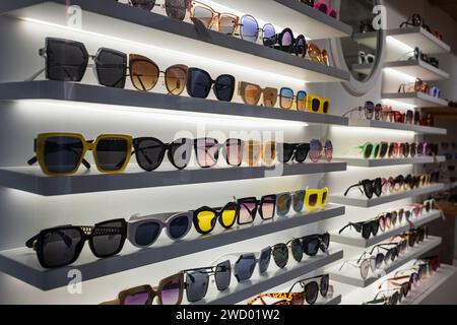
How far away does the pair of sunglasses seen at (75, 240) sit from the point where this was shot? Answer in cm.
95
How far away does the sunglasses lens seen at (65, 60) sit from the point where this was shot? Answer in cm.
92
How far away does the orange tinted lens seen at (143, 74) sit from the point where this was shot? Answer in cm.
105
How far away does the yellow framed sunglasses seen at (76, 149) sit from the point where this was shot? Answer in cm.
94
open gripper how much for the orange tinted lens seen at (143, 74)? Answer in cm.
5
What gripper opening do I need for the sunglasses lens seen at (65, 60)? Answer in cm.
7
